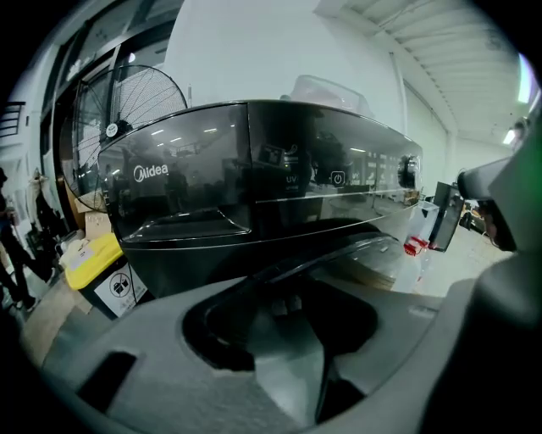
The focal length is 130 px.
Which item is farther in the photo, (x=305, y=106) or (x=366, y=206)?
(x=366, y=206)

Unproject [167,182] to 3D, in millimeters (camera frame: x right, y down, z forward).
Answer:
(-93, -28, 91)

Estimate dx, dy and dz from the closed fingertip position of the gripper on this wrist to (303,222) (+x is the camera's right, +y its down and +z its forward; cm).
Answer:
(1.9, -4.7, 0.4)

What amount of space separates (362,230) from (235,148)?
0.493ft

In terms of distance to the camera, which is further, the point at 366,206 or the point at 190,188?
the point at 366,206

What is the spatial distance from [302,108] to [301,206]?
0.089 metres

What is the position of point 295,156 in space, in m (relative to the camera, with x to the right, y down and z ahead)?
(0.018, -0.049, 0.101)

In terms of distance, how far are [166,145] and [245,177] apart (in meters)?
0.084

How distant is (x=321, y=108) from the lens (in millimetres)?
95

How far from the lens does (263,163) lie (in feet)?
0.324

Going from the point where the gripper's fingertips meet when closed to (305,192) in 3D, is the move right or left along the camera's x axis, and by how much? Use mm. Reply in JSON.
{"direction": "right", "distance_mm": 19}

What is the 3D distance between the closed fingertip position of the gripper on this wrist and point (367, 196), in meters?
0.118

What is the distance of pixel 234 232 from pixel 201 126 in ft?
0.309

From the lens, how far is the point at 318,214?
0.114 metres

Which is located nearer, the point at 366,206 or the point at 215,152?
the point at 215,152

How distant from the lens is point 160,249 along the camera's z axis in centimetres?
10.2

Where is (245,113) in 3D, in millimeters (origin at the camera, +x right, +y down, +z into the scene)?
(-24, -84, 87)

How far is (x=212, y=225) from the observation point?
0.344ft

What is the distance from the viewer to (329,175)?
10.8cm

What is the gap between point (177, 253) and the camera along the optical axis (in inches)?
4.13

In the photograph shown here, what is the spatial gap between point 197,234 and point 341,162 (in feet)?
0.486

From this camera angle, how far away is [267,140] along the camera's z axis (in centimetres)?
9.6

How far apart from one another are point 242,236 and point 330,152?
11.0 cm

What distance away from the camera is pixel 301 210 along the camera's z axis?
0.364 feet
